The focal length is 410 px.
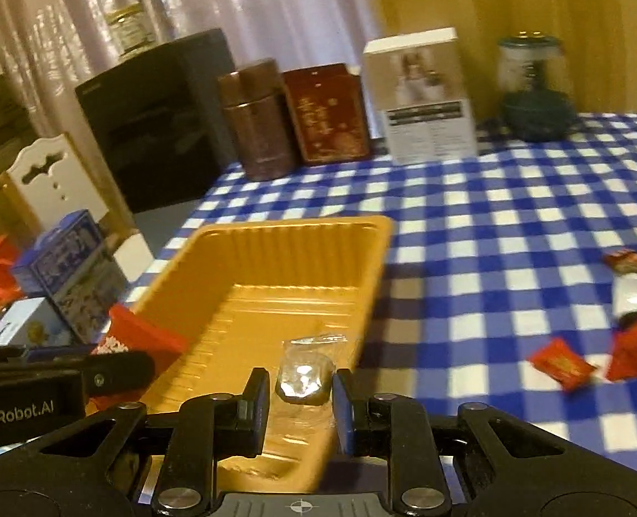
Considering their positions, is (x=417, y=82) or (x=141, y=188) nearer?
(x=417, y=82)

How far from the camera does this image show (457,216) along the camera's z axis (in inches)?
18.45

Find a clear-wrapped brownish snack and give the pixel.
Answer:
(305, 378)

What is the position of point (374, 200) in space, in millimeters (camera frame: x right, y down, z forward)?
(74, -77, 546)

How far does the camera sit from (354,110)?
621mm

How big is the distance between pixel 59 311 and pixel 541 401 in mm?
893

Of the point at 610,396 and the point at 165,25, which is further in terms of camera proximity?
the point at 165,25

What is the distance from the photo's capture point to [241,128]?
2.167 feet

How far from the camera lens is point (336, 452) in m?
0.262

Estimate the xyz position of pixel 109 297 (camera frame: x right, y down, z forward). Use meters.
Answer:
(-0.518, 0.092, 0.933)

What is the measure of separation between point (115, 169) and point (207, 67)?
1.142 feet

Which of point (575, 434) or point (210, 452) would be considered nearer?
point (210, 452)

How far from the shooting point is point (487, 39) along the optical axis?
59.5 cm

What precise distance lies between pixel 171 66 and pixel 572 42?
79.5 cm

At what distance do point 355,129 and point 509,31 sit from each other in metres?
0.331

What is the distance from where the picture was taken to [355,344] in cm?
25.8

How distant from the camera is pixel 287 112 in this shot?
2.179 feet

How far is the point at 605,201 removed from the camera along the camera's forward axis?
1.349 ft
